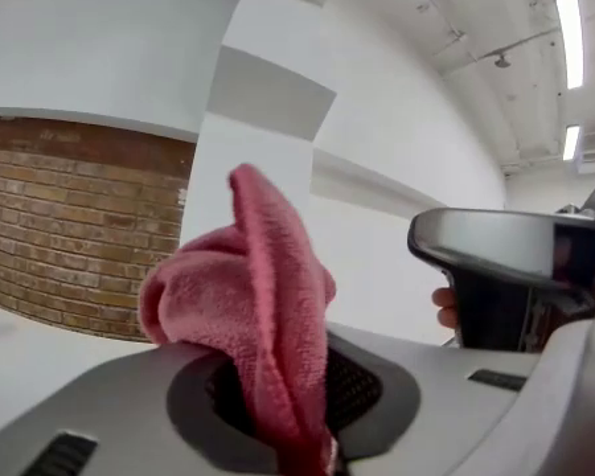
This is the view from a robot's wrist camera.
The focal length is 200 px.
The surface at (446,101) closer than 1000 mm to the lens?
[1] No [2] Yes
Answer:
1
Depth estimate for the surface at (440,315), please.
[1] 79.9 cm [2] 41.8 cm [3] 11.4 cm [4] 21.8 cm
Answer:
3
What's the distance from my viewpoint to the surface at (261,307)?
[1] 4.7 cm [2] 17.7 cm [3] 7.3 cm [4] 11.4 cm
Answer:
3
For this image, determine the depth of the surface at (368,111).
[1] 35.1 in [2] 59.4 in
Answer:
1
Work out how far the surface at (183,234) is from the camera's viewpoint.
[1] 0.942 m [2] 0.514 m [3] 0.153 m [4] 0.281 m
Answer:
2
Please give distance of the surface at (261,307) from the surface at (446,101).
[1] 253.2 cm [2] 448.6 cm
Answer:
1
